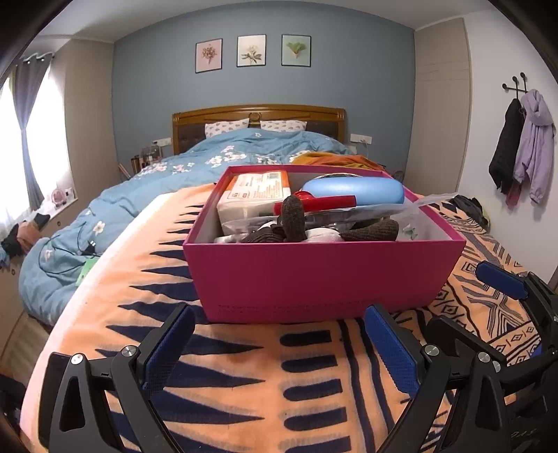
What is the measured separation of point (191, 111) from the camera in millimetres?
1779

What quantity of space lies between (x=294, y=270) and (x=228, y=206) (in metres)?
0.13

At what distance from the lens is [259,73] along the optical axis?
162.3cm

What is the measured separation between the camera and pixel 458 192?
1328 millimetres

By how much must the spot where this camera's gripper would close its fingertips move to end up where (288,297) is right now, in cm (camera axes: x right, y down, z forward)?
(0.8, 1.4, 6.5)

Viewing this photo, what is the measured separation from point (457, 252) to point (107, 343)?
1.365ft

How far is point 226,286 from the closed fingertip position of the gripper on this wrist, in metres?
0.07

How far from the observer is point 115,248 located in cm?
32.7

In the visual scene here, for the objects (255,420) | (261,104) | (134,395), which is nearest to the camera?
(134,395)

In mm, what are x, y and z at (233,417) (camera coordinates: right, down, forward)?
(-40, 146, 135)

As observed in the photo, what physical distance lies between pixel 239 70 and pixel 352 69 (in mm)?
1146

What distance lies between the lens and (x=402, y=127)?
187.2 centimetres

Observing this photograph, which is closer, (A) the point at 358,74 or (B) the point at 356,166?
(B) the point at 356,166

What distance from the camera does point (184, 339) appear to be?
91 mm

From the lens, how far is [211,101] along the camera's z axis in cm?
177.2

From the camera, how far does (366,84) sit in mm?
1642

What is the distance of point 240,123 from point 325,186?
6.124 ft

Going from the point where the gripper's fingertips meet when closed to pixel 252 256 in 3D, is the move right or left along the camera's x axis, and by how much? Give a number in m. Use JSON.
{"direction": "left", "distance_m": 0.022}

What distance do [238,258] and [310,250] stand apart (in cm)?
5.6

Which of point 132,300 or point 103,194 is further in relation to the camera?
point 103,194

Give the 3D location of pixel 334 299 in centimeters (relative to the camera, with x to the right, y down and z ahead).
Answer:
(5.3, 5.4, 20.2)

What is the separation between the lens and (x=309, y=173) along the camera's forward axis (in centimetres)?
36.3

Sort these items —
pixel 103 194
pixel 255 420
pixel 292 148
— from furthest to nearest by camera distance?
pixel 292 148
pixel 103 194
pixel 255 420

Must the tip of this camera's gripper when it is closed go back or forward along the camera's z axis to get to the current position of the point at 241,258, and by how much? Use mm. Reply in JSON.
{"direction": "forward", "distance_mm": 36}

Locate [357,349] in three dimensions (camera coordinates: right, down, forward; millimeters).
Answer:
(80, 108, 193)

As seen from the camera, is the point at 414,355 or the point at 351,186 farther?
the point at 351,186

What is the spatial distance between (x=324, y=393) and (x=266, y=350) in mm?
72
